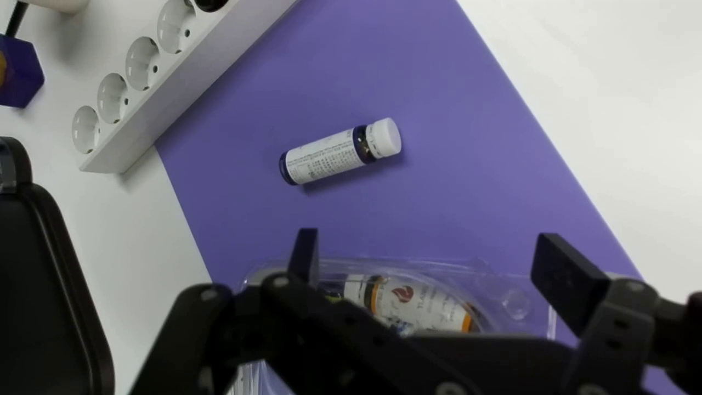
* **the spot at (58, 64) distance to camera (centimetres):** 42.0
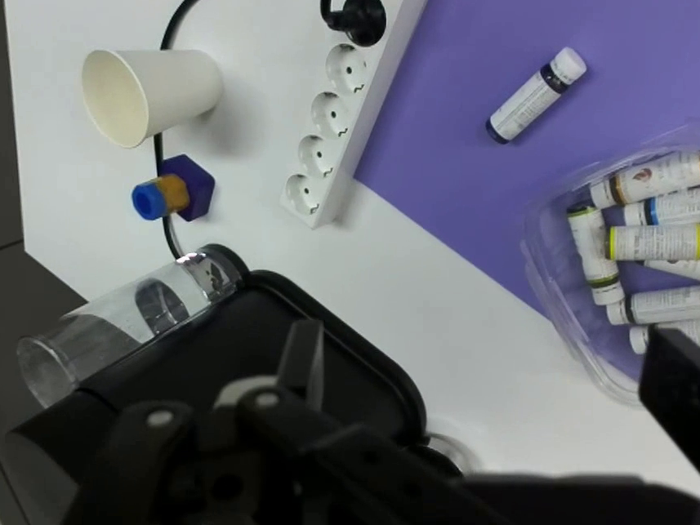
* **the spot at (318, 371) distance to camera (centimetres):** 14.2
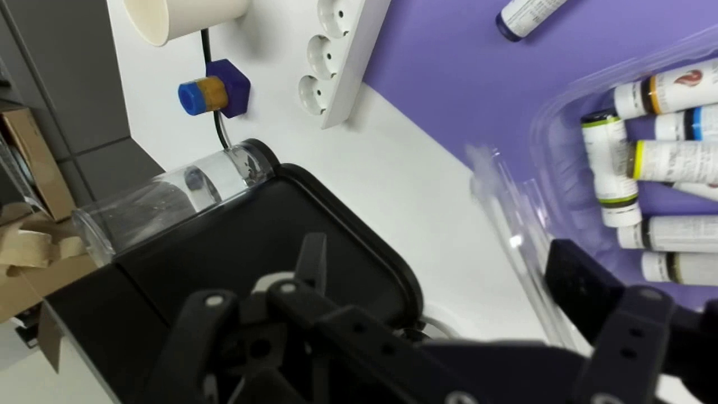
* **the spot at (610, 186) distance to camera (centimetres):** 27.1
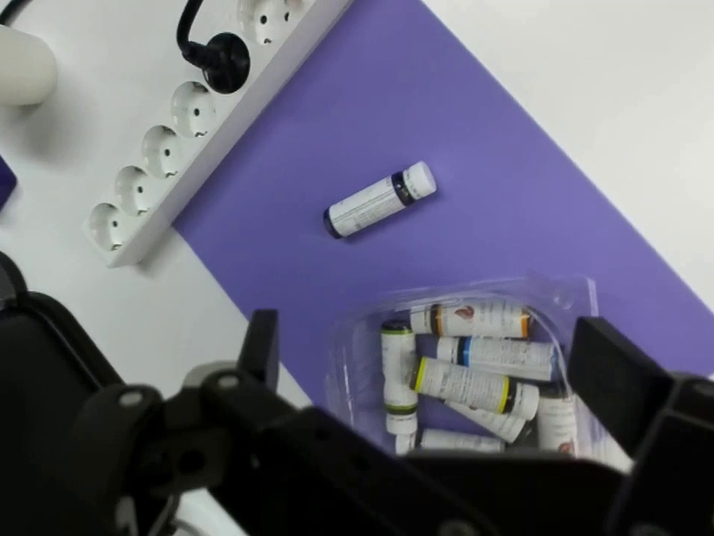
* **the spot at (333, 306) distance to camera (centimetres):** 42.1
